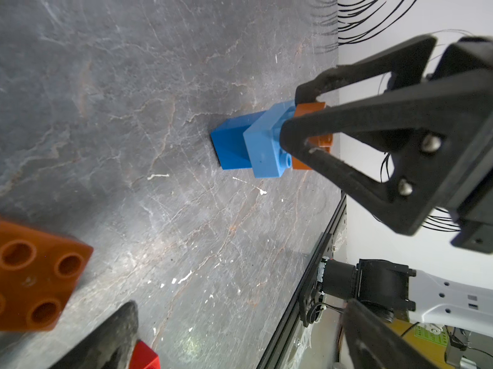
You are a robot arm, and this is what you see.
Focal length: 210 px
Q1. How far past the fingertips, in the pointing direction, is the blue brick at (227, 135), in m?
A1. 0.101 m forward.

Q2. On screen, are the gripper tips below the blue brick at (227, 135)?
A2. Yes.

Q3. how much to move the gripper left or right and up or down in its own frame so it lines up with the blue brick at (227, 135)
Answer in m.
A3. 0.009 m left / 0.050 m up.

